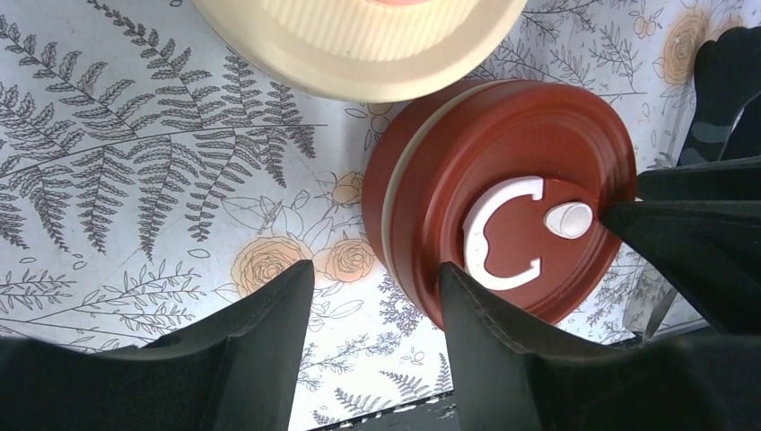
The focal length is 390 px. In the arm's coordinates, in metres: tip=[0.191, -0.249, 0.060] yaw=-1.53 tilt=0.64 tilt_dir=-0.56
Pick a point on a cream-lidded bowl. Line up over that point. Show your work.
Cream-lidded bowl: pixel (373, 51)
Where the gripper would land: (336, 221)
Error right in the image ≈ -0.003 m
Error up in the image ≈ 0.076 m
Image right, in the arm's axes = (cos(yaw), sin(yaw)) = (cos(-1.53), sin(-1.53)) = (0.041, -0.999)
Image up, in the arm's axes = (-sin(yaw), cos(yaw)) = (0.999, 0.041)
Move = error right · image right + error up · image up = -0.003 · (0.041, -0.999) + 0.076 · (0.999, 0.041) = (0.076, 0.006) m
Target = tip + move = (0.191, -0.249) + (0.076, 0.006) = (0.267, -0.243) m
Distance to move = √(0.076² + 0.006²) = 0.076 m
Already lined up (within 0.02 m)? 0.076 ≥ 0.02, so no
